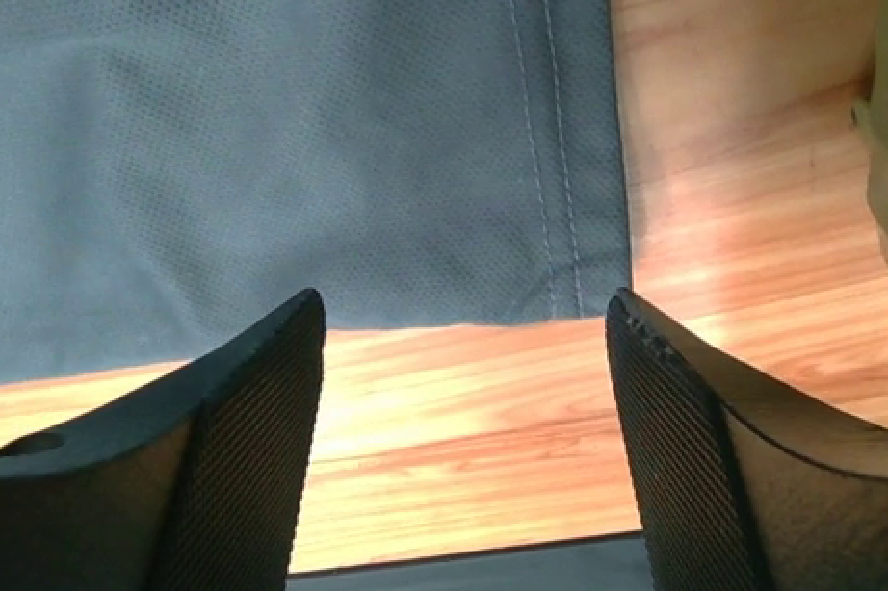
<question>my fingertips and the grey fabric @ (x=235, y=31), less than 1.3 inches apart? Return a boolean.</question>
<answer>False</answer>
